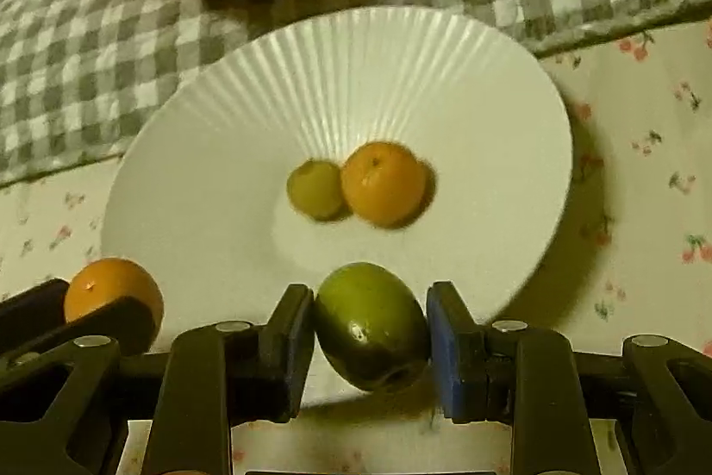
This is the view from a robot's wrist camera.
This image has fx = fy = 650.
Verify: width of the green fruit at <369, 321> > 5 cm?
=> No.
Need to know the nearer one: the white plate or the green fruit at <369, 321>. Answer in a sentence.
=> The white plate and the green fruit at <369, 321> differ in depth, and the closer of them is the green fruit.
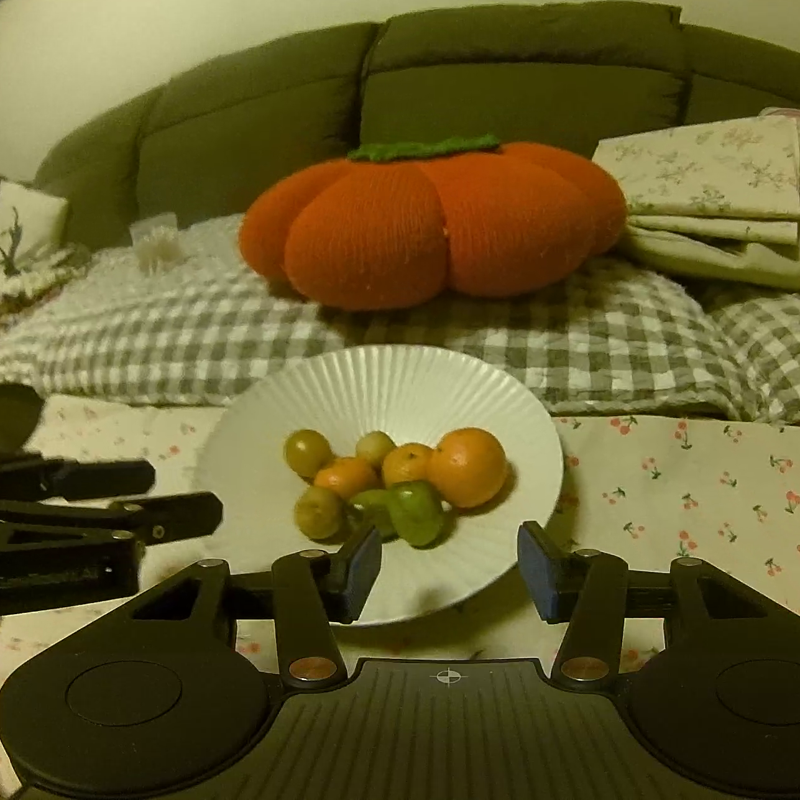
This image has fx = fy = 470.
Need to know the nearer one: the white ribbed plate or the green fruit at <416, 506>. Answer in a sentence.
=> The white ribbed plate and the green fruit at <416, 506> differ in depth, and the closer of them is the green fruit.
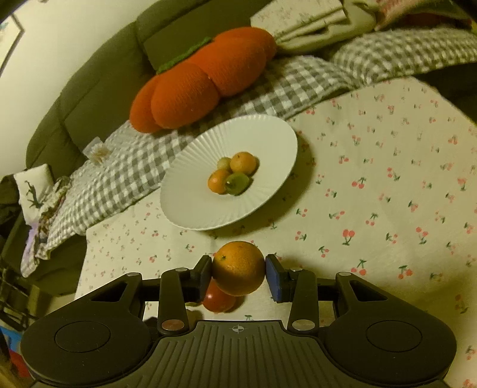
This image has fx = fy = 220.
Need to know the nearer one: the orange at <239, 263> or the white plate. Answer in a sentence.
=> The orange at <239, 263> and the white plate differ in depth, and the closer of them is the orange.
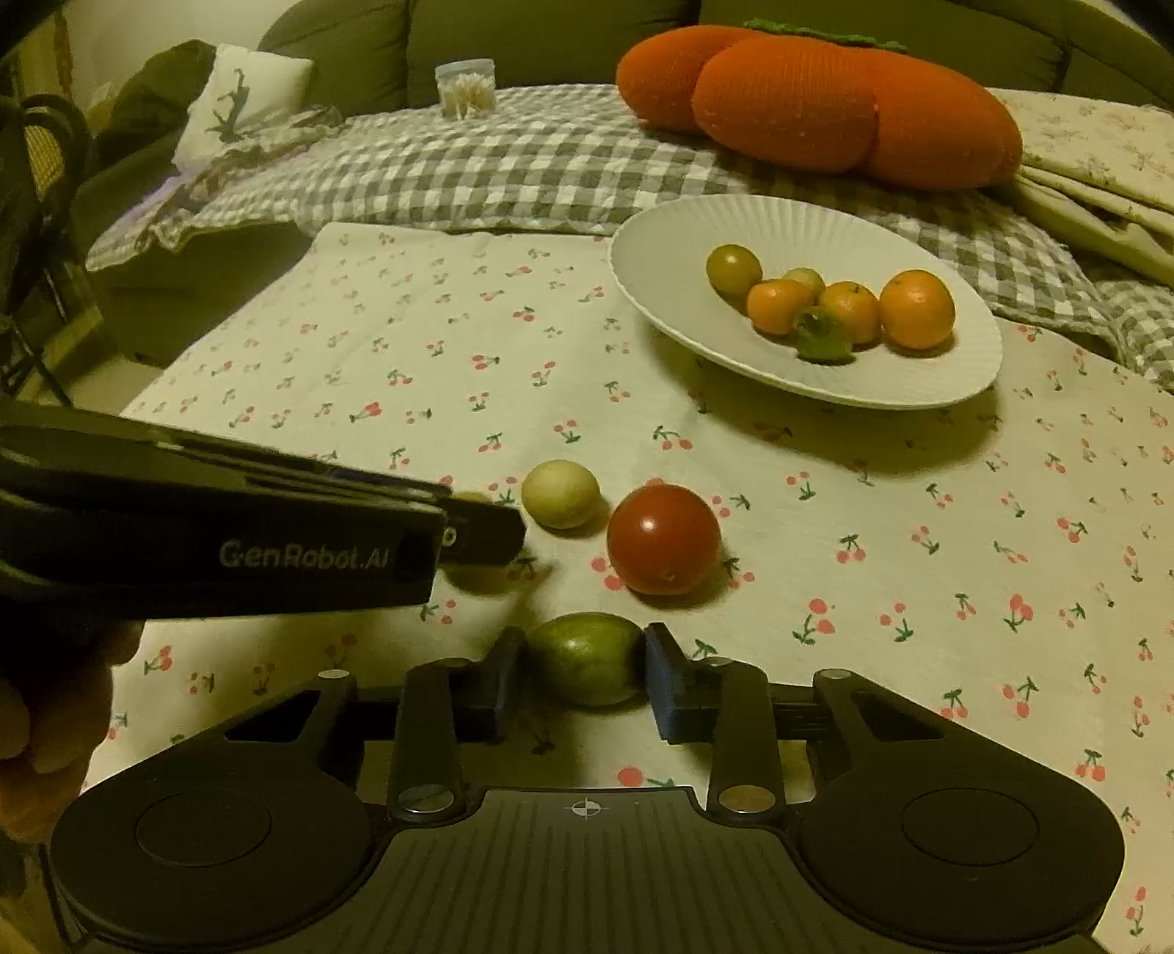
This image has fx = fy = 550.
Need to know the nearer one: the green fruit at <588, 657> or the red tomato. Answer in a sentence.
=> The green fruit at <588, 657> and the red tomato differ in depth, and the closer of them is the green fruit.
